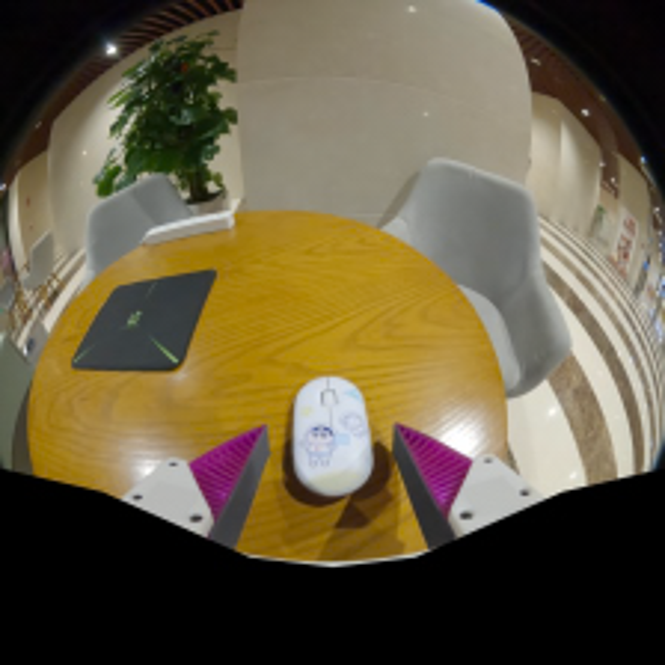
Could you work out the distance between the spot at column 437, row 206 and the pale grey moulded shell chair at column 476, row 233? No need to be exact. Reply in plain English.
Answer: Going straight from the spot at column 437, row 206 to the pale grey moulded shell chair at column 476, row 233 covers 0.18m.
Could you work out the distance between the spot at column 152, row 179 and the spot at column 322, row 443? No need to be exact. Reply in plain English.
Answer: Going straight from the spot at column 152, row 179 to the spot at column 322, row 443 covers 1.31m.
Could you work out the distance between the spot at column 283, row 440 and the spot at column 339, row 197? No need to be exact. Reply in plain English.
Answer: Going straight from the spot at column 283, row 440 to the spot at column 339, row 197 covers 0.99m.
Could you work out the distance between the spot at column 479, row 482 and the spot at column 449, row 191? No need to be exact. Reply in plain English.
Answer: Going straight from the spot at column 479, row 482 to the spot at column 449, row 191 covers 1.02m.
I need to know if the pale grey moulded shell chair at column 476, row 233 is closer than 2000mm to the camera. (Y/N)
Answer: Y
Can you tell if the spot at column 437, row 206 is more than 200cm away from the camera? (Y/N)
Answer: N
